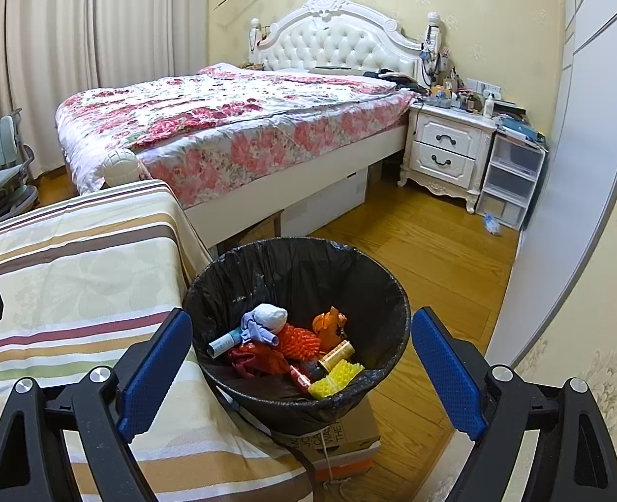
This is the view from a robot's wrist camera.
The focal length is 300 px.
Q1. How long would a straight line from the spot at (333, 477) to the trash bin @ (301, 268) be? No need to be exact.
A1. As the crow flies, the spot at (333, 477) to the trash bin @ (301, 268) is 52 centimeters.

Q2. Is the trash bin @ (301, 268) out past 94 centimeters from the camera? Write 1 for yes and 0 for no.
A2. 0

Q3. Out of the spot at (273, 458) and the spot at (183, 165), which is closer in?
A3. Comparing the spot at (273, 458) and the spot at (183, 165), the smaller distance from the camera belongs to the spot at (273, 458).

